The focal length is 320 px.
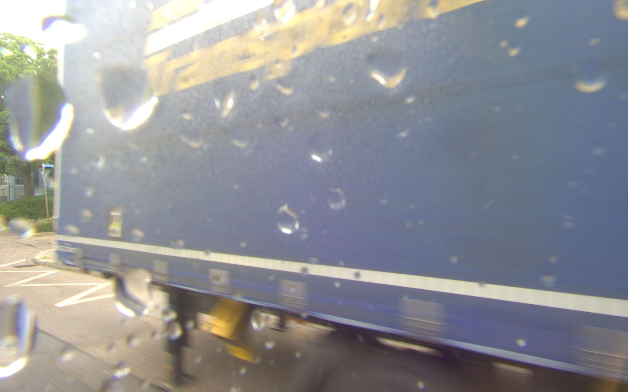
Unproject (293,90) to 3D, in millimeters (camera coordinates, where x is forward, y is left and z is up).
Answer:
(1446, 94, 481)

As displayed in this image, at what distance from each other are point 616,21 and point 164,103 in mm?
2272

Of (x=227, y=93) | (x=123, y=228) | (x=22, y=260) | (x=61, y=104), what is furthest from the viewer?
(x=22, y=260)

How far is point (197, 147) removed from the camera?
1.99 meters

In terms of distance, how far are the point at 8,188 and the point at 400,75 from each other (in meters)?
44.8

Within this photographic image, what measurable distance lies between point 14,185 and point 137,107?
137 feet

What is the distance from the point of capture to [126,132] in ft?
7.79

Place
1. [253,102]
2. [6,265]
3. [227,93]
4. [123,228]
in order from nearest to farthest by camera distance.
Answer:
[253,102] < [227,93] < [123,228] < [6,265]

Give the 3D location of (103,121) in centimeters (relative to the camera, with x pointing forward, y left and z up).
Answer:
(254, 167, 62)

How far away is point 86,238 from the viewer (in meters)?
2.66

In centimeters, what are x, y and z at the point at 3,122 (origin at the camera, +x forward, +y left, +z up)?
(1917, 1858, 460)

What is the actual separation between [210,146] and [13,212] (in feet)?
89.1

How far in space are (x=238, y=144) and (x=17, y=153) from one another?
25.2m

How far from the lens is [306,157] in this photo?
1.42 meters

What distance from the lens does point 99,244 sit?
2.45 meters

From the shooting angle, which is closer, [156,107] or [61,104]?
[156,107]

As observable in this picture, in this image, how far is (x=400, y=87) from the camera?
1.16 metres

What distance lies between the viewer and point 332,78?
1.35 m

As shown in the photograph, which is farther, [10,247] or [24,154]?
[24,154]

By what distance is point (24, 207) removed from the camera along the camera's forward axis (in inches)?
852

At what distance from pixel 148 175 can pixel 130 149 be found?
0.30 metres

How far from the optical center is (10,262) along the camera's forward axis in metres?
8.94

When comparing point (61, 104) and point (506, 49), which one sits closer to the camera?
point (506, 49)
